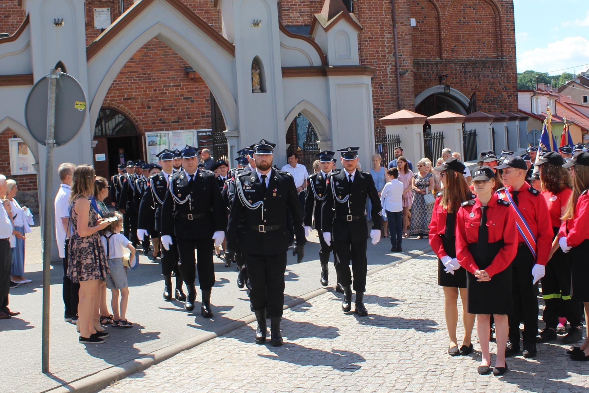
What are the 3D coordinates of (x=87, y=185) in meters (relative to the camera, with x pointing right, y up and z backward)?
(-2.00, 0.11, -7.11)

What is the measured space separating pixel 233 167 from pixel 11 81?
15.7 feet

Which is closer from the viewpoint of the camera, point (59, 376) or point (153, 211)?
point (59, 376)

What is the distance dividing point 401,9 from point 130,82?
9.97m

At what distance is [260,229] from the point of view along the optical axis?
7228 mm

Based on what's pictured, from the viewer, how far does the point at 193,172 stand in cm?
847

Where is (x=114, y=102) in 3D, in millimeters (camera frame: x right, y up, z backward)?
(-5899, 3081, -23896)

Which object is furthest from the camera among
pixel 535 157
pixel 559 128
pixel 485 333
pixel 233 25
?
pixel 559 128

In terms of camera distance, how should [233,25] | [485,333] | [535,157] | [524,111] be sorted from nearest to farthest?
[485,333]
[535,157]
[233,25]
[524,111]

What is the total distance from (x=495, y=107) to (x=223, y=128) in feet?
41.9

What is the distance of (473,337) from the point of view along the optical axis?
7.05 metres

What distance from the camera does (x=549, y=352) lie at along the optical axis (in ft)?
21.3

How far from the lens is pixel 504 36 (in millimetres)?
29639

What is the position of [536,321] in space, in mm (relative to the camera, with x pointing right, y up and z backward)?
(2093, -1075, -6278)

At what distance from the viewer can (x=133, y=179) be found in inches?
539

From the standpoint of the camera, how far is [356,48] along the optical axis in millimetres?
16003

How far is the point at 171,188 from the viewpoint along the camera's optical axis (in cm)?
839

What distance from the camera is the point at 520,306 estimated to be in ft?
21.1

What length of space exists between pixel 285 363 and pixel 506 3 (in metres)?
26.4

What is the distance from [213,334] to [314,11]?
1966 centimetres

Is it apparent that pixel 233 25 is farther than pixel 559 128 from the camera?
No

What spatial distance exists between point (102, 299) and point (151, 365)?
1.42 meters

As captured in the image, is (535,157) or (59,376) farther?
(535,157)
